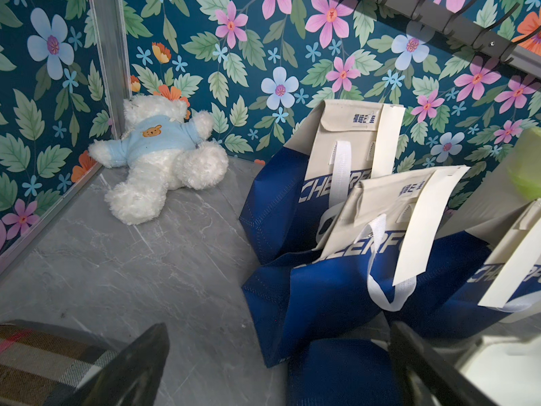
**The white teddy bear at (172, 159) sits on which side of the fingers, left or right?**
left

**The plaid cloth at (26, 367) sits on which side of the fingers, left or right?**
left

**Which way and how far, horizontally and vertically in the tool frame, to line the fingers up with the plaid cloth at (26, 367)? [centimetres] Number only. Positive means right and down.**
(-23.4, 12.9)

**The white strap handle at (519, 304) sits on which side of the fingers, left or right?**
right

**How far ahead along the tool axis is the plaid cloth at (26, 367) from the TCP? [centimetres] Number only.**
6.2

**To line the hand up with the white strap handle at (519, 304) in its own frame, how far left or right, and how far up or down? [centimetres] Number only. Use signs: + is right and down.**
(30.4, 14.9)

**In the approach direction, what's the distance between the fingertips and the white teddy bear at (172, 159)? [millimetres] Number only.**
339

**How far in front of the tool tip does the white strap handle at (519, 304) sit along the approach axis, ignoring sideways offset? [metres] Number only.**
0.145

